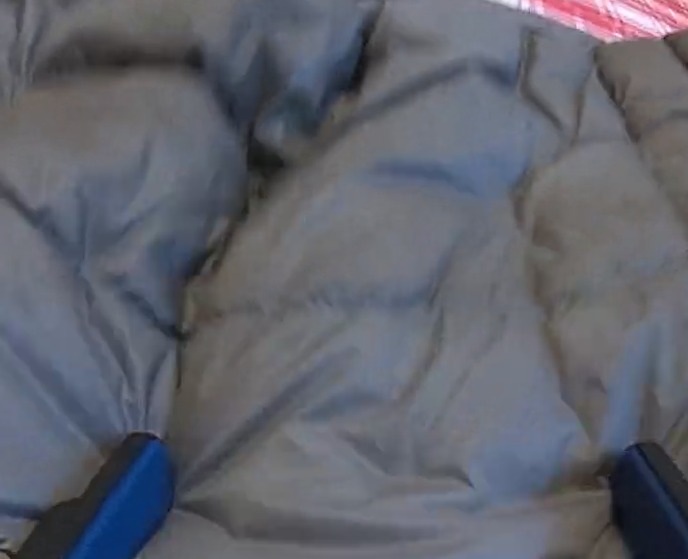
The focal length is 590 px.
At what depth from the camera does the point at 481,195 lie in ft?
0.522

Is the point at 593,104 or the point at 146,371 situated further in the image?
the point at 593,104

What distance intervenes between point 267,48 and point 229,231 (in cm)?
6.2

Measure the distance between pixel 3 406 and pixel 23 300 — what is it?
2.2 cm

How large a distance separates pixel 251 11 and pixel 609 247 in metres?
0.127

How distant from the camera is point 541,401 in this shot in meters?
0.115

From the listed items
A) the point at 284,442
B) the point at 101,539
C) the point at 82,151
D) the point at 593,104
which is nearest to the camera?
the point at 101,539

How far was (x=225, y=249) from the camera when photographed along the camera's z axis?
0.473ft

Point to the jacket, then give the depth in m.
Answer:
(358, 303), 0.129 m

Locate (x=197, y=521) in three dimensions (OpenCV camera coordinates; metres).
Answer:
(-0.027, 0.044, 0.099)

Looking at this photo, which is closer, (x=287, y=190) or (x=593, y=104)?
(x=287, y=190)

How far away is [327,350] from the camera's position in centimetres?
11.9

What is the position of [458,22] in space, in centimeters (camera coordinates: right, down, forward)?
(4.0, -9.2, 19.6)

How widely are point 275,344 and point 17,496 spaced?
0.061 m

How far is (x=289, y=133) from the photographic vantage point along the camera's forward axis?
0.171 metres

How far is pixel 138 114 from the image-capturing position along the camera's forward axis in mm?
149

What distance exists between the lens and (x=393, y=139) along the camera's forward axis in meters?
0.160

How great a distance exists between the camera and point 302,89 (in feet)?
0.560
